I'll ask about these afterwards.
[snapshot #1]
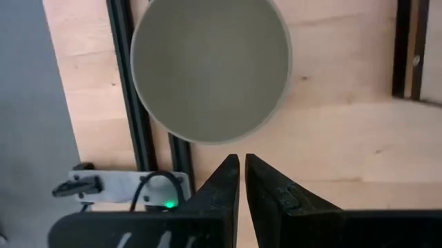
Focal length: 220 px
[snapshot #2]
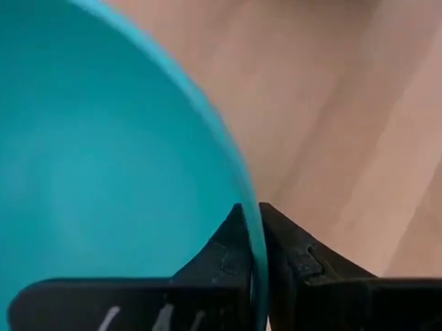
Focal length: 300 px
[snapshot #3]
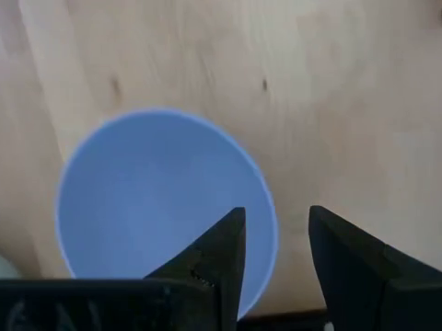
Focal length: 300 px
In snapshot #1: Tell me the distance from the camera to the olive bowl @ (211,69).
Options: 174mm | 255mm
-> 255mm
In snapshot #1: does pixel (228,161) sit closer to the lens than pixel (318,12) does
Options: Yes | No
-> Yes
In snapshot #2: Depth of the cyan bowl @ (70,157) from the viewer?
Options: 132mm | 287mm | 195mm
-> 132mm
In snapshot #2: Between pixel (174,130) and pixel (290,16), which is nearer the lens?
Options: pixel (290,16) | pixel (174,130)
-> pixel (174,130)
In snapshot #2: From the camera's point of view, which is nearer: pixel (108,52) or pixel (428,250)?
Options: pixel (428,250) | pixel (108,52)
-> pixel (108,52)
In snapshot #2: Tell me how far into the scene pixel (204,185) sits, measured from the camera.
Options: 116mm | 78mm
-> 116mm
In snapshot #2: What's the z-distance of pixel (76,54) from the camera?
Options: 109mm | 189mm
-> 109mm
